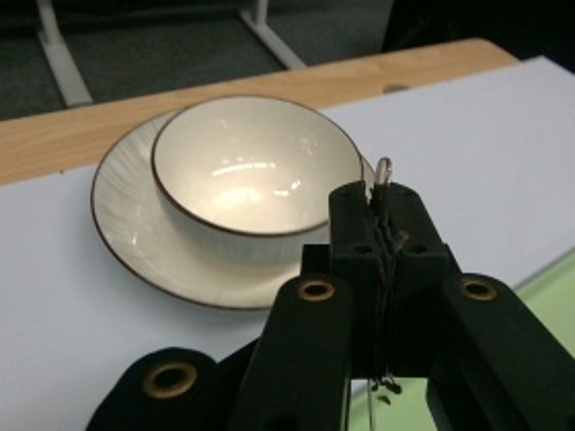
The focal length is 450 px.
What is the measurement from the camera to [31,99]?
1359 millimetres

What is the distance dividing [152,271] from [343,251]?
191mm

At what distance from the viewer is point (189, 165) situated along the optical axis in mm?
265

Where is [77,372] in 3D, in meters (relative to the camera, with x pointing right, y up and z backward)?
(-0.103, -0.077, -0.230)

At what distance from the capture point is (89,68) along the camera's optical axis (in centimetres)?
149.7

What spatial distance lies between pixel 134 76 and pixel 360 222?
5.122ft

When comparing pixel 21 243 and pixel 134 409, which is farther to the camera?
pixel 21 243

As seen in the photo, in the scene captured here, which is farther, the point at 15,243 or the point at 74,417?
the point at 15,243

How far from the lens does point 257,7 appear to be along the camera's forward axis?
1.708 meters

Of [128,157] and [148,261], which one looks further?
[128,157]

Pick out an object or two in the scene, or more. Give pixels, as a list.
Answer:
- handle (382,173)

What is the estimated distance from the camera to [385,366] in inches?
3.37

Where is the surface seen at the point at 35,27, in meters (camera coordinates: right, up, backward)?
(-0.874, 0.658, -1.620)

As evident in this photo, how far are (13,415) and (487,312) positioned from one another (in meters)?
0.227

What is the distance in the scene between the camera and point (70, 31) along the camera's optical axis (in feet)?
5.355

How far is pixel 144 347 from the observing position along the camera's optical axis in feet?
0.795

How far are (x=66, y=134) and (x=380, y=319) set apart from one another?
362mm

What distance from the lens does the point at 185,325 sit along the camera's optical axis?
0.254m
